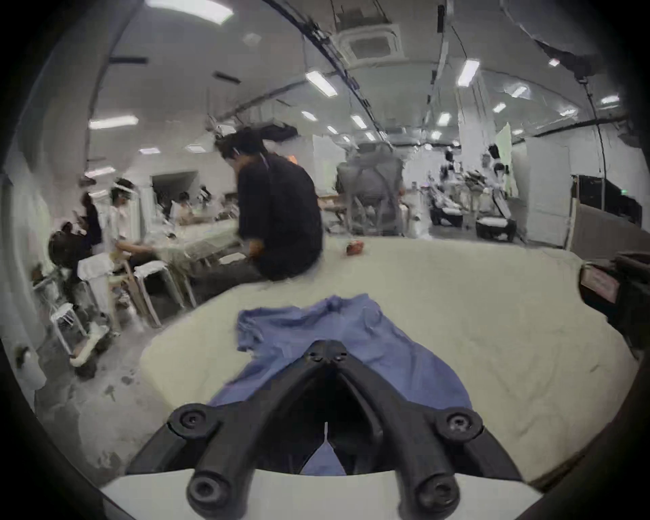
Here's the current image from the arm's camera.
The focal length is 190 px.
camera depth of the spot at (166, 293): 1.2 m
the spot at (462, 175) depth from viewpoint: 2.4 m
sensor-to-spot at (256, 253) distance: 0.7 m
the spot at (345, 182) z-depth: 1.3 m
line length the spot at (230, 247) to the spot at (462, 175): 3.4 m
